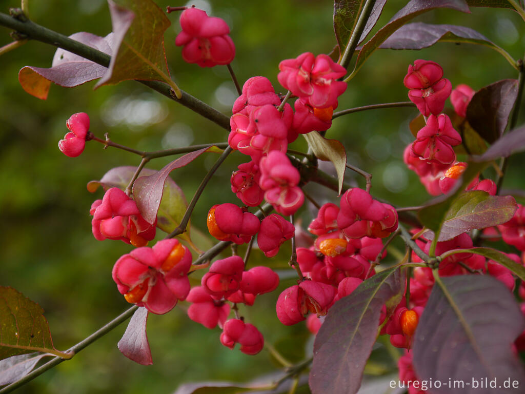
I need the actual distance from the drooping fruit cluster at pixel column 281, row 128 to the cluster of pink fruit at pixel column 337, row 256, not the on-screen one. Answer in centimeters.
3.4cm.

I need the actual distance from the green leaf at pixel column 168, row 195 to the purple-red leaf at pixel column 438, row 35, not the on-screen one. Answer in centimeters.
7.5cm.

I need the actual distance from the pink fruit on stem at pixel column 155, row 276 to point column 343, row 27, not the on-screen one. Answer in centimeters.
6.5cm.

